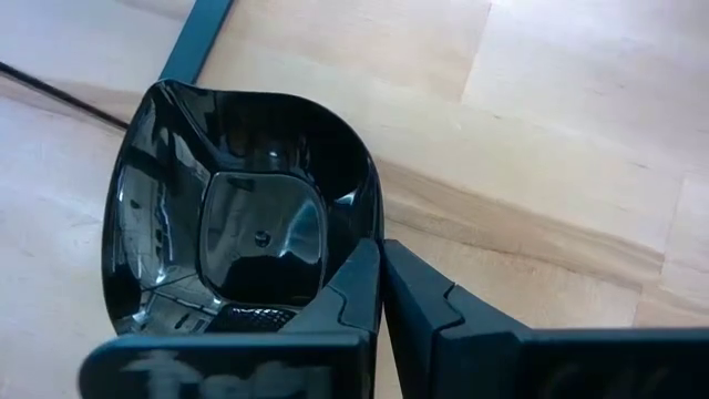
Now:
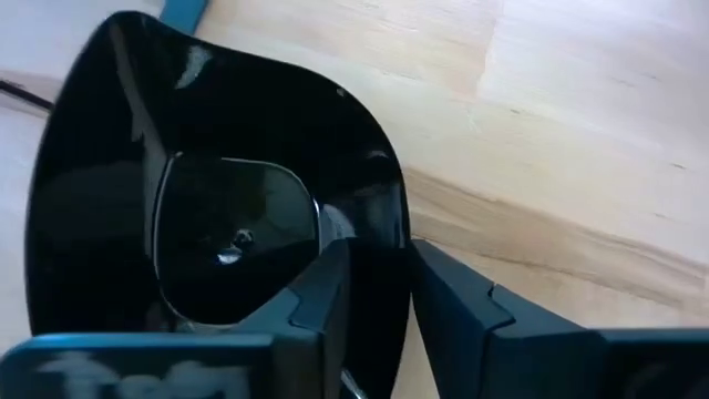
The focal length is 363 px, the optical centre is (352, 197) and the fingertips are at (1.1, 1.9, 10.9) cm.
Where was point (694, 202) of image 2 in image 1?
[653, 197]
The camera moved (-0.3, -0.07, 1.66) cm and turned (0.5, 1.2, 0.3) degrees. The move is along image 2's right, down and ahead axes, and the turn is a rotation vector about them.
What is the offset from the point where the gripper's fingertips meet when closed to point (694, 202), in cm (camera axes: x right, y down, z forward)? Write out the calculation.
Same point in image 1: (653, 197)
Lens distortion: small
With the camera's turn undone = (653, 197) rotated by (-0.5, -1.2, -0.3) degrees = (640, 199)
Disparity in x = 640 - 694 = -54 px
Pixels from centre = 640 - 352 = 288 px
Depth = (focal length * move right - pixels from centre * move ahead) / disparity = (363 * (-0.3) - 288 * 1.66) / (-54) = (-108.9 - 478.08) / (-54) = -586.98 / (-54) = 10.9 cm
Right of the camera = (x - centre x) * depth / focal length = (694 - 352) * 10.9 / 363 = 10.3 cm
Down from the camera = (y - centre y) * depth / focal length = (202 - 197) * 10.9 / 363 = 0.2 cm
From the fingertips = (right, down, depth) - fingertips = (10.3, 0.2, 10.9) - (1.1, 1.9, 10.9) = (9.2, -1.7, 0.0) cm
Between the fingers? no
